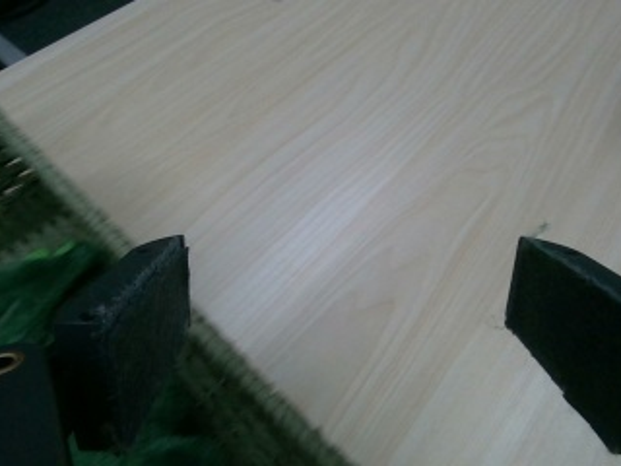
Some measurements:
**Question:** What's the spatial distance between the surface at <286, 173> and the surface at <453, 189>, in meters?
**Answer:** My estimate is 0.120 meters.

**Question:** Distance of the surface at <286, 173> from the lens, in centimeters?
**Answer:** That's 30.4 centimeters.

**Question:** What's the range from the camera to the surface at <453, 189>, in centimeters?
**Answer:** 30.1 centimeters.

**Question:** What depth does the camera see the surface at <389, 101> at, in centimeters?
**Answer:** Depth: 34.4 centimeters.

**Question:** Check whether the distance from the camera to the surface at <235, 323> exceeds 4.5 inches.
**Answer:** yes

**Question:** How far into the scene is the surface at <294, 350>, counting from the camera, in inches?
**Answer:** Approximately 9.5 inches.

